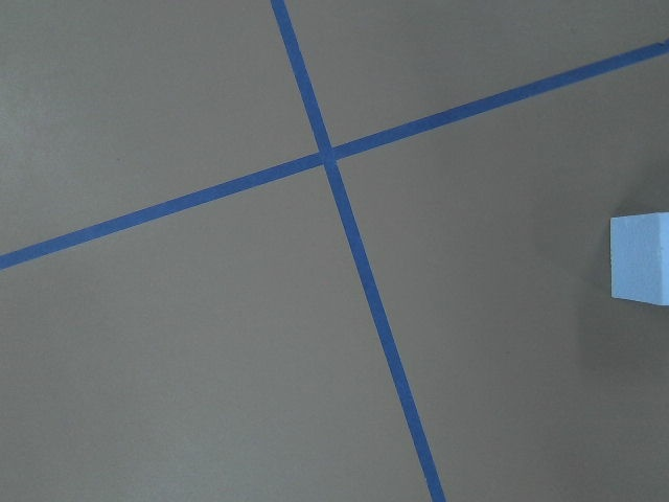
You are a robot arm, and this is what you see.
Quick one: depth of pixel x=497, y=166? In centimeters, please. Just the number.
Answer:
36.5
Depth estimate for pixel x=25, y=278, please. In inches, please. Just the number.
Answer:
14.4
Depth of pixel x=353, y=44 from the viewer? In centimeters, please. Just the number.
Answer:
36.4
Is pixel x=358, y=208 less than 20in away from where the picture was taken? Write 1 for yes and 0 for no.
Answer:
1
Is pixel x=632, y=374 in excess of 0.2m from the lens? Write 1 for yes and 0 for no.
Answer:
1
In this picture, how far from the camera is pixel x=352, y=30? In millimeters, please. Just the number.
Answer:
364
